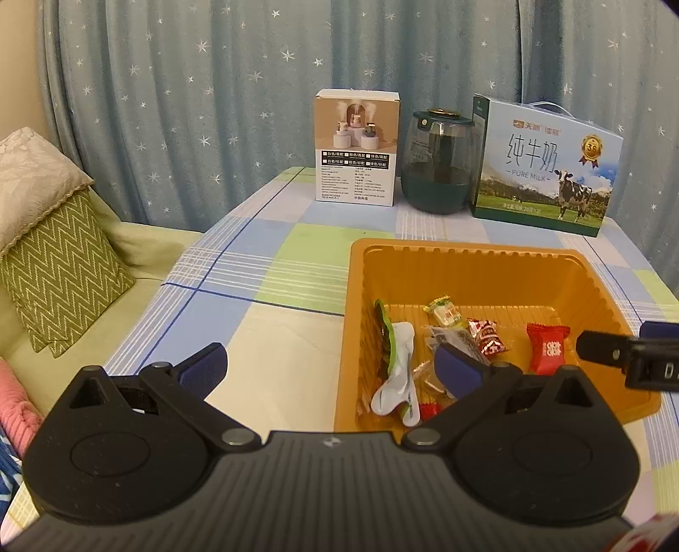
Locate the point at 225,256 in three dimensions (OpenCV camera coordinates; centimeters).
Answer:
(-14.0, -1.6, 40.5)

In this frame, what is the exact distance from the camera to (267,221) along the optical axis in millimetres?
480

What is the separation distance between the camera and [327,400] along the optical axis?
24.2 cm

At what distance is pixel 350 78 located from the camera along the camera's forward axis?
60.3 cm

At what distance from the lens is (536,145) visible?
396 mm

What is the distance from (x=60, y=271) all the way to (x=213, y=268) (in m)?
0.649

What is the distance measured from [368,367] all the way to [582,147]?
49.2cm

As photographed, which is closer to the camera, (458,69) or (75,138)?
(458,69)

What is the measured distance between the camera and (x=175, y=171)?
876mm

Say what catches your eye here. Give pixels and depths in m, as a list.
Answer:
- orange plastic tray (467, 259): 0.296 m
- small carton (357, 148): 0.475 m
- red packet (548, 346): 0.235 m
- milk box (545, 170): 0.412 m
- dark green jar (439, 163): 0.448 m
- green-and-white pouch (395, 373): 0.231 m

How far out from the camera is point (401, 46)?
0.549 metres

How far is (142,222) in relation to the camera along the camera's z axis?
1011 millimetres

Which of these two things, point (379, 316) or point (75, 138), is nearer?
point (379, 316)

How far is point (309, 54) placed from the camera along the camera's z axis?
1.907ft

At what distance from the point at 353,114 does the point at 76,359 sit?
2.916 ft

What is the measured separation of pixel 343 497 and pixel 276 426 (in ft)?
0.662

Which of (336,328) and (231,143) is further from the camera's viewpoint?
(231,143)

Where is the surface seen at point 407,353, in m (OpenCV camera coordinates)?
(0.065, 0.072, 0.258)
